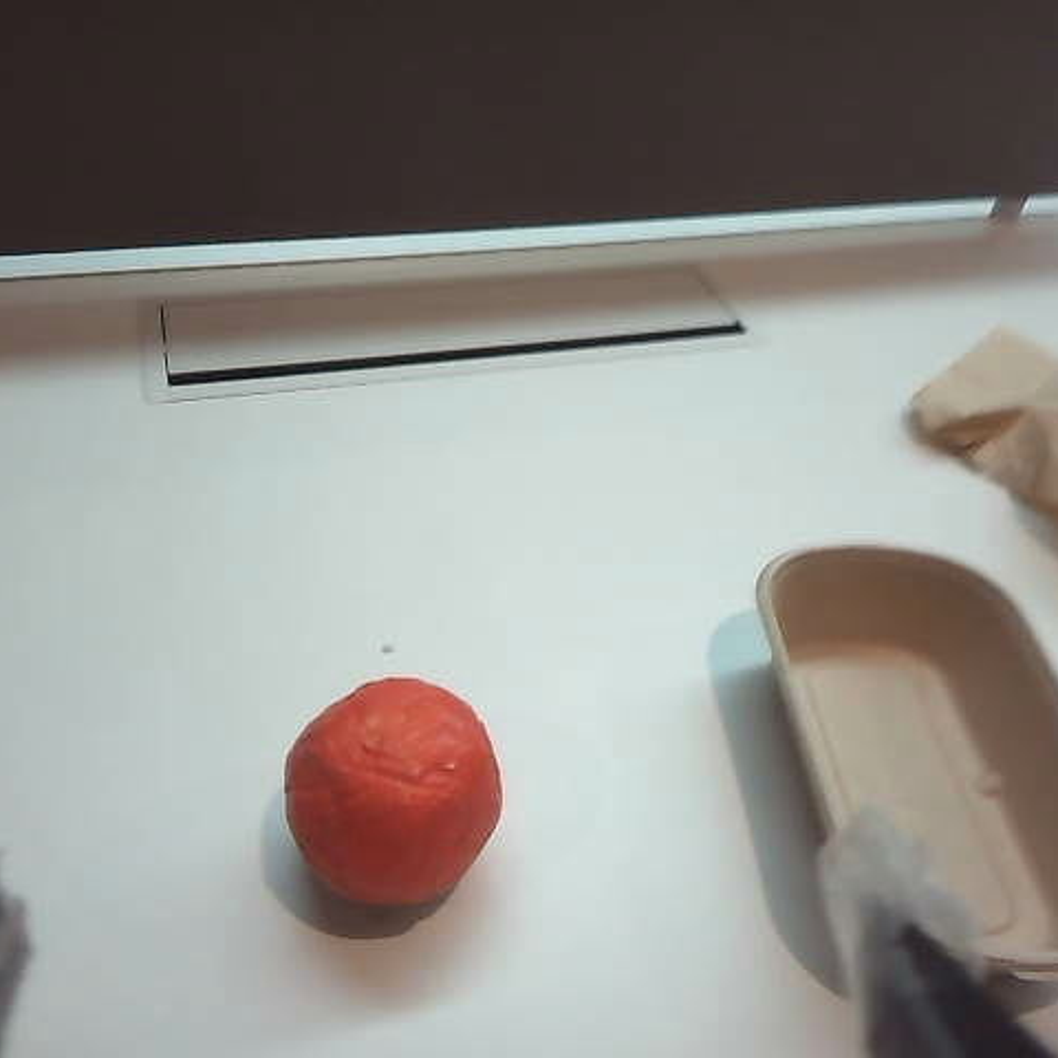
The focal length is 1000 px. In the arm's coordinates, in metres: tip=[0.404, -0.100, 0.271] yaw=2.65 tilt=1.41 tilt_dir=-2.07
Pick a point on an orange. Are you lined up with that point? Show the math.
Orange: pixel (391, 772)
Where the gripper would land if it went straight down: below the image
Offset right in the image ≈ -0.027 m
Offset up in the image ≈ 0.148 m
Image right, in the arm's axes = (cos(yaw), sin(yaw)) = (cos(2.65), sin(2.65)) = (-0.882, 0.472)
Image up, in the arm's axes = (-sin(yaw), cos(yaw)) = (-0.472, -0.882)
Move = offset right · image right + offset up · image up = -0.027 · (-0.882, 0.472) + 0.148 · (-0.472, -0.882) = (-0.046, -0.143) m
New position = tip + move = (0.404, -0.100) + (-0.046, -0.143) = (0.358, -0.243) m
Distance to move = √((-0.046)² + (-0.143)²) = 0.150 m
Lined up (within 0.02 m)? 0.150 ≥ 0.02, so no
